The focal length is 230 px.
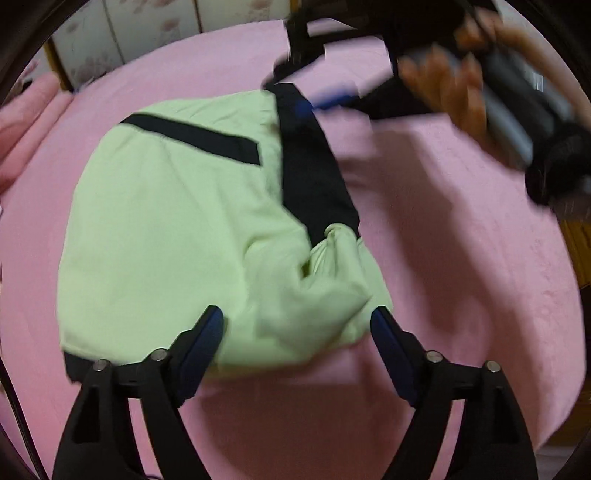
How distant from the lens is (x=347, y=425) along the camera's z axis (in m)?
0.12

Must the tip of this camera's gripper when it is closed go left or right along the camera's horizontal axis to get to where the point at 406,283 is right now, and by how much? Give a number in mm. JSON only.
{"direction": "right", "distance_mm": 84}

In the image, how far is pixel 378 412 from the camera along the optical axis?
0.382ft

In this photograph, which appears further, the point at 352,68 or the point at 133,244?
the point at 352,68

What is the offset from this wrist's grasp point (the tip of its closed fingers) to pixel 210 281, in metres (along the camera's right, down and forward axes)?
(-0.050, -0.015, -0.002)

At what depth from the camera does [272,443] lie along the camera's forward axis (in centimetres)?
11.0

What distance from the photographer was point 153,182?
0.15m

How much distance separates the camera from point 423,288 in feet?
0.50

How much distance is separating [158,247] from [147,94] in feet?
1.46

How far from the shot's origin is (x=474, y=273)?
156 mm

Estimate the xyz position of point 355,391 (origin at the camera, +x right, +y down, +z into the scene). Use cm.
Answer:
(4.0, 9.3, 12.4)

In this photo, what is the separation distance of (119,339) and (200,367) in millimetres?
83

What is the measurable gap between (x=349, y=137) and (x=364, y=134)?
0.02m

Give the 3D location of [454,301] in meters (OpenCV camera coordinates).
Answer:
(0.130, 0.042, 0.148)

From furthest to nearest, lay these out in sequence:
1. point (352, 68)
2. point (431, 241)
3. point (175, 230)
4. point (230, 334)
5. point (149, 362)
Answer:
point (352, 68)
point (431, 241)
point (175, 230)
point (230, 334)
point (149, 362)

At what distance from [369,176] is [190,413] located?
0.25 meters

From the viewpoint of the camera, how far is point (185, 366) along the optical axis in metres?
0.07

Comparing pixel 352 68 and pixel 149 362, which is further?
pixel 352 68

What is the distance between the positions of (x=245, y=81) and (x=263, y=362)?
40.9cm

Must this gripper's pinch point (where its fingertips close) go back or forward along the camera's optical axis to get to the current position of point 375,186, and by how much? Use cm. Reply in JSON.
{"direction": "forward", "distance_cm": 6.2}

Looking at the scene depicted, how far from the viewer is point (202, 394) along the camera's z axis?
0.12 metres

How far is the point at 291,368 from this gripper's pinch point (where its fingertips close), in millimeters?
42

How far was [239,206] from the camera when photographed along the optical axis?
5.75 inches

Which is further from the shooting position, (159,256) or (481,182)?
(481,182)

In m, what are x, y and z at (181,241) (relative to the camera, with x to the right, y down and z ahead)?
(-0.074, -0.005, 0.135)

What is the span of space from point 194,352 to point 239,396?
76 mm

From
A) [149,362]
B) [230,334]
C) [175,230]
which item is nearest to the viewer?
[149,362]
